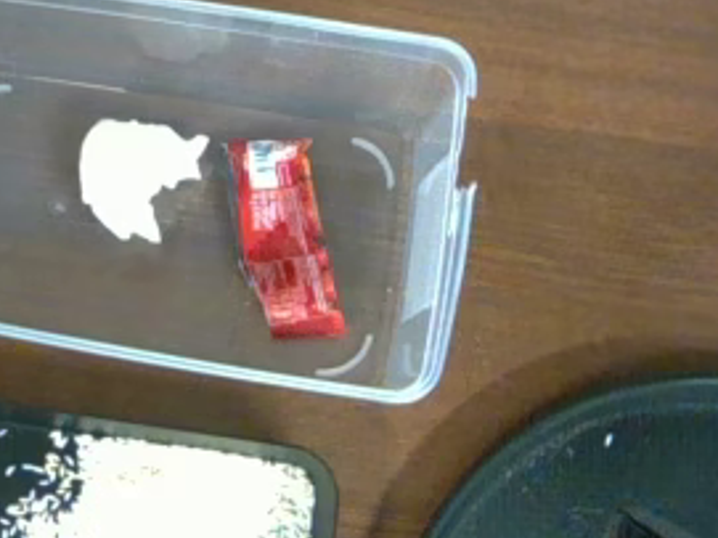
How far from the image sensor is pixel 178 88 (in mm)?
517

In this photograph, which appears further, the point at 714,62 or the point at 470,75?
the point at 714,62

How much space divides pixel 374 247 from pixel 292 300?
0.201 feet

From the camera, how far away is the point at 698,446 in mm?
514

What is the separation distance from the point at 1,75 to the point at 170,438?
252mm

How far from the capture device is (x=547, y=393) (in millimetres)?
514

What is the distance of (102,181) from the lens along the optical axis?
0.479 m

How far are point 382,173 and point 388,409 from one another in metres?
0.141

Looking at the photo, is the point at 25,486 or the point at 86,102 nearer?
the point at 25,486

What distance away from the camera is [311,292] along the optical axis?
496 millimetres

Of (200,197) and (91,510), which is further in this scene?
(200,197)

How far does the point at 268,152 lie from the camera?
1.656 feet

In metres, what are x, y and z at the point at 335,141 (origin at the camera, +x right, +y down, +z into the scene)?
(-0.017, -0.078, 0.533)

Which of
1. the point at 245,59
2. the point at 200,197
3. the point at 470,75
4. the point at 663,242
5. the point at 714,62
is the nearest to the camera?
the point at 470,75

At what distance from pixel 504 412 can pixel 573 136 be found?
0.575ft

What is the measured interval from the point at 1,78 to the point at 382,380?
30.0 centimetres

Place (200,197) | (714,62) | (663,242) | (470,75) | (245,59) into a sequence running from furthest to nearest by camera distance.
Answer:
(714,62), (663,242), (200,197), (245,59), (470,75)

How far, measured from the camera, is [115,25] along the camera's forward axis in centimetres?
45.6

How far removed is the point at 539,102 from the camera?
22.08 inches

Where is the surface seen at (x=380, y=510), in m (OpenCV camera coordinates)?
(0.009, 0.132, 0.484)

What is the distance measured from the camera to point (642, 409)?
1.677ft

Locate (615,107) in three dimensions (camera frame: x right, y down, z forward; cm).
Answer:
(15.3, -10.0, 56.6)

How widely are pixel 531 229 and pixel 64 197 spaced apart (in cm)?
28.0
